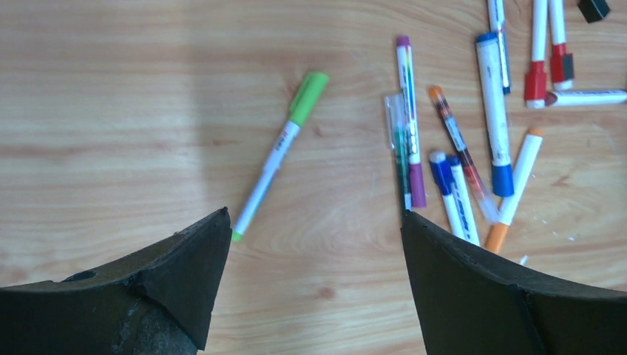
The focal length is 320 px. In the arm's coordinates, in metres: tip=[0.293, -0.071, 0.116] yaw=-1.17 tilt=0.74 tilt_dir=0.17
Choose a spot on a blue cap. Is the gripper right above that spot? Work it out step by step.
Blue cap: at (501, 171)
Spot straight below the gripper: (287, 179)
Gap right in the picture ~ 0.192 m
Gap up in the picture ~ 0.004 m
Picture right, in the arm's axes = (cos(yaw), sin(yaw)) = (cos(-1.17), sin(-1.17)) = (0.390, -0.921)
Picture up, in the arm's axes = (-sin(yaw), cos(yaw)) = (0.921, 0.390)
Move = gap right * picture right + gap up * picture up = 0.192 * (0.390, -0.921) + 0.004 * (0.921, 0.390) = (0.079, -0.175) m
New position = tip + move = (0.293, -0.071) + (0.079, -0.175) = (0.372, -0.246) m
Distance to move = sqrt(0.079**2 + (-0.175)**2) = 0.192 m
Lined up (within 0.02 m)? 0.192 >= 0.02, so no
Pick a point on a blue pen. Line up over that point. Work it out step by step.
Blue pen: at (441, 168)
Spot straight below the gripper: (287, 179)
Gap right in the picture ~ 0.129 m
Gap up in the picture ~ 0.009 m
Picture right, in the arm's axes = (cos(yaw), sin(yaw)) = (cos(-1.17), sin(-1.17)) = (0.390, -0.921)
Picture up, in the arm's axes = (-sin(yaw), cos(yaw)) = (0.921, 0.390)
Move = gap right * picture right + gap up * picture up = 0.129 * (0.390, -0.921) + 0.009 * (0.921, 0.390) = (0.059, -0.115) m
New position = tip + move = (0.293, -0.071) + (0.059, -0.115) = (0.352, -0.186) m
Distance to move = sqrt(0.059**2 + (-0.115)**2) = 0.129 m
Lined up before moving (within 0.02 m)? 0.129 >= 0.02, so no
